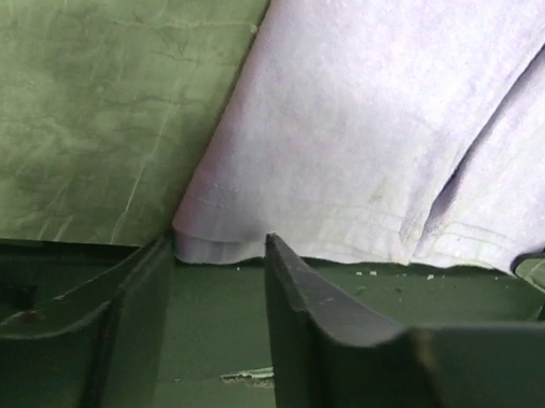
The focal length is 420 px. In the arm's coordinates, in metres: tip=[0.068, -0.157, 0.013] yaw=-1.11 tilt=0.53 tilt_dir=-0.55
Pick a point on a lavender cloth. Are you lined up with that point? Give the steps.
Lavender cloth: at (400, 127)
Going straight down, the gripper lands at: (216, 238)
Error right in the image ≈ 0.082 m
Error up in the image ≈ 0.025 m
Image right, in the arm's axes = (cos(yaw), sin(yaw)) = (cos(-1.11), sin(-1.11)) = (0.445, -0.896)
Image up, in the arm's axes = (-sin(yaw), cos(yaw)) = (0.896, 0.445)
Move = error right × image right + error up × image up = 0.082 × (0.445, -0.896) + 0.025 × (0.896, 0.445) = (0.059, -0.062) m
New position = tip + move = (0.068, -0.157) + (0.059, -0.062) = (0.127, -0.219) m
Length of the move = √(0.059² + (-0.062)²) = 0.086 m
Lined up (within 0.02 m)? 0.086 ≥ 0.02, so no
